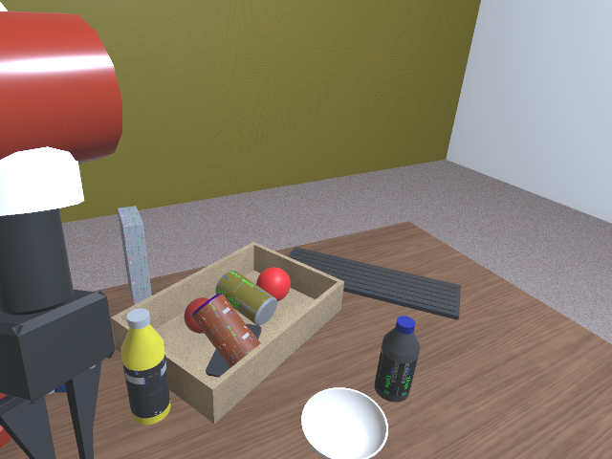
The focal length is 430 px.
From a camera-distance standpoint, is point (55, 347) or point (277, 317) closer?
point (55, 347)

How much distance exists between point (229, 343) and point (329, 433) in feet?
0.711

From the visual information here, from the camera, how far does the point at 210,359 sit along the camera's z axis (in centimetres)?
79.8

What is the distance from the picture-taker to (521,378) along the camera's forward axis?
2.658 ft

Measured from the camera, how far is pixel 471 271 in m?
1.144

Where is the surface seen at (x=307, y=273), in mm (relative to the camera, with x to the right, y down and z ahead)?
(3, 97, 968)

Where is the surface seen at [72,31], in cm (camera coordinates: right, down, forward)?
(-14.5, -12.3, 26.7)

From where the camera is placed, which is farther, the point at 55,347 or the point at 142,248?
the point at 142,248

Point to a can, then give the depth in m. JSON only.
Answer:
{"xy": [247, 297], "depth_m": 0.866}

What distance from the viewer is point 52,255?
0.935ft

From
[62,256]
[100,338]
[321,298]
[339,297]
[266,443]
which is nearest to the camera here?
[62,256]

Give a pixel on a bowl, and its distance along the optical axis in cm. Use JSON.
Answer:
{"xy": [344, 425], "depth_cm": 68.8}

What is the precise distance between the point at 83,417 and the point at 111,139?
0.214 m

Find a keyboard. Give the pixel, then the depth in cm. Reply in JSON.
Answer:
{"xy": [386, 283], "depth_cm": 103.4}

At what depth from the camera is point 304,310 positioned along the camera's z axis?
32.63 inches

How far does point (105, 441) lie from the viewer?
641 mm

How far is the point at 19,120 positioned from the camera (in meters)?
0.242

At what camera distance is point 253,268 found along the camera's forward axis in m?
1.072

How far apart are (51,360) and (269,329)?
0.618 metres

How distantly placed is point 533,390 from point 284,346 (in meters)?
0.459
